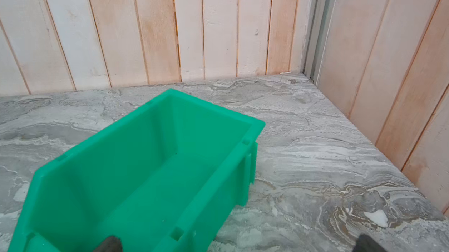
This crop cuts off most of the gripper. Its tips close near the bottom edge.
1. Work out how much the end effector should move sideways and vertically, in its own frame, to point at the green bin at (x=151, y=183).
Left 9.2 cm, down 10.0 cm.
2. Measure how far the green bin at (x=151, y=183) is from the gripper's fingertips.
Roughly 19.9 cm.
